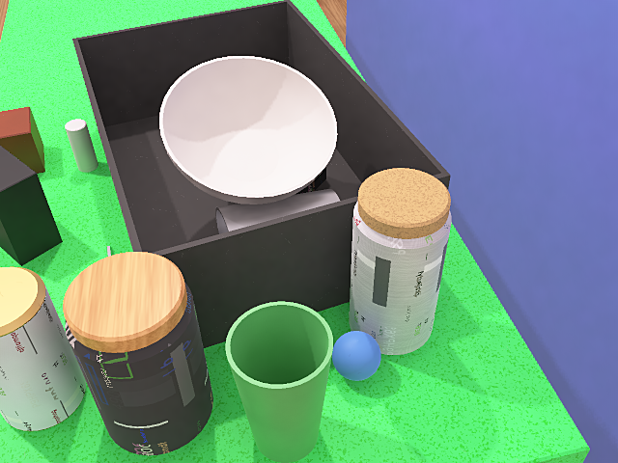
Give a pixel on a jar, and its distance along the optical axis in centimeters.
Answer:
(140, 351), 40.7 centimeters

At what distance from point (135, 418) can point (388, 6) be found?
4.174ft

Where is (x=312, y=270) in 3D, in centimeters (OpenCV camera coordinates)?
(0.3, 3.3, 55.0)

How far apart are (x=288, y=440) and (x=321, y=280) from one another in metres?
0.15

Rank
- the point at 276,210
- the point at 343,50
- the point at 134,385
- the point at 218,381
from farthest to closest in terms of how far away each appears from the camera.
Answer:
1. the point at 343,50
2. the point at 276,210
3. the point at 218,381
4. the point at 134,385

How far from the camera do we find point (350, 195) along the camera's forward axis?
0.70 metres

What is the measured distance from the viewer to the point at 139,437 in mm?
465

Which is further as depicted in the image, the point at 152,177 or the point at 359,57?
the point at 359,57

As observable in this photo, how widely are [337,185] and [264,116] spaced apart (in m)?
0.12

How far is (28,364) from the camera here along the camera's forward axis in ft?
1.49

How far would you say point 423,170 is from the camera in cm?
57.1

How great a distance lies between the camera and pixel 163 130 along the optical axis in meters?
0.58

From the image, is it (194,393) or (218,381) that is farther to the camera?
(218,381)

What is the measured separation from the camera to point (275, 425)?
0.44 m

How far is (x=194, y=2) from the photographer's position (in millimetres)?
1082

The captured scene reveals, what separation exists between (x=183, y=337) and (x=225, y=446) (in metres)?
0.12

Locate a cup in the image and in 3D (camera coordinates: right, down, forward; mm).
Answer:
[279,359], at (-22, 94, 481)

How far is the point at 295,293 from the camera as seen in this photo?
1.841ft

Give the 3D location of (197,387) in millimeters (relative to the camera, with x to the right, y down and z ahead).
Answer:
(-80, 112, 467)
